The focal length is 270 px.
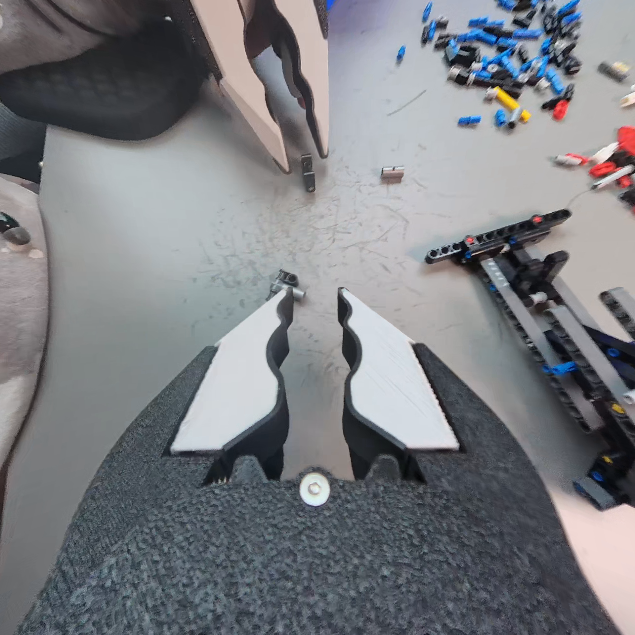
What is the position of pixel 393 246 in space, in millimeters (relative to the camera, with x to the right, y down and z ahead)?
(55, -52, 194)

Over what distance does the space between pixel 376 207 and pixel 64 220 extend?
24.4cm

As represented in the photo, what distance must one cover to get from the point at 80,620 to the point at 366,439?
0.06m

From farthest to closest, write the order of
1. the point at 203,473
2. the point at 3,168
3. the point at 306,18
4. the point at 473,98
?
the point at 3,168, the point at 473,98, the point at 306,18, the point at 203,473

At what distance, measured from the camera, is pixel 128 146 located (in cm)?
22.7

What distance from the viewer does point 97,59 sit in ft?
0.74

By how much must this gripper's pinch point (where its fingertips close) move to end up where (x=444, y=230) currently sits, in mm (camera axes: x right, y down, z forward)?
(93, -49, 42)

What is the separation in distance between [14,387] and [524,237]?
0.34 m

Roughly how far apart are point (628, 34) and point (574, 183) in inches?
7.00

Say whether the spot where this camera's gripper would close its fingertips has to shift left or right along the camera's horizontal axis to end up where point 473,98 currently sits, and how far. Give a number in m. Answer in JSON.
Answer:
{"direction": "right", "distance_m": 0.133}

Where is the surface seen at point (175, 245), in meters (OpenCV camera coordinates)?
(-0.107, -0.054, 0.201)

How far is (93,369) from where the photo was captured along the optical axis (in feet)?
0.59

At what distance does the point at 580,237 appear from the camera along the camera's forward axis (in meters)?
0.19

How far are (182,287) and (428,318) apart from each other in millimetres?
174

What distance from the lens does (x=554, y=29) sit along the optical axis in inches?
9.40

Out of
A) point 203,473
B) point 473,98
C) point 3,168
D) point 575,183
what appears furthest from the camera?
point 3,168

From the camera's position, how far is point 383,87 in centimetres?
23.4

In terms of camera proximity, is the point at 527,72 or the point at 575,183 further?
the point at 527,72

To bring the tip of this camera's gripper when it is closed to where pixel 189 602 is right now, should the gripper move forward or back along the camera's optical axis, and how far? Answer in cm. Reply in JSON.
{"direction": "back", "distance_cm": 11.4}

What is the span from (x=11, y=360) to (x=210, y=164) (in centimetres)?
19.2

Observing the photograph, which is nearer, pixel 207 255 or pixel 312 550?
pixel 312 550

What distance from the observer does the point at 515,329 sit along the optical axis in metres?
0.17

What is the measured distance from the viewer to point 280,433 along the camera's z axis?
0.07 meters

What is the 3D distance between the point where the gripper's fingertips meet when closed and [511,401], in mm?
136

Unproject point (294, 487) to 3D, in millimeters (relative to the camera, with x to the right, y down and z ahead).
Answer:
(-4, 33, 52)

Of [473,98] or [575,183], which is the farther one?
[473,98]

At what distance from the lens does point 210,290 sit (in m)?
0.19
